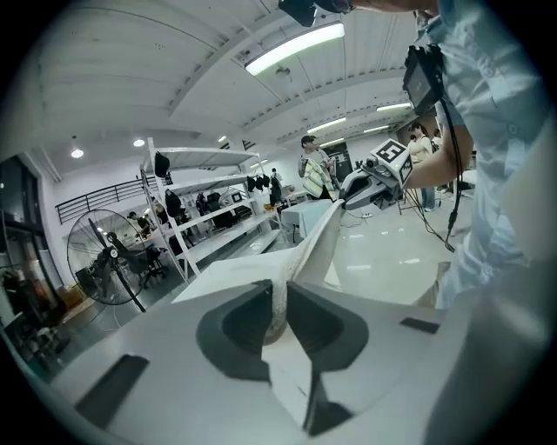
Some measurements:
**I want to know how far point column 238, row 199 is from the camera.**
About 212.9cm.

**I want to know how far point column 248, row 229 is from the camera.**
About 200.4cm.

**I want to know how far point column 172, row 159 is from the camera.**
About 129.2cm.

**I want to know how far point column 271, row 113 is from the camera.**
About 257.4cm.

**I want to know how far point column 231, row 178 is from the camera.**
About 185.3cm.

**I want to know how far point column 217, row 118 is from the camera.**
About 223.8cm.

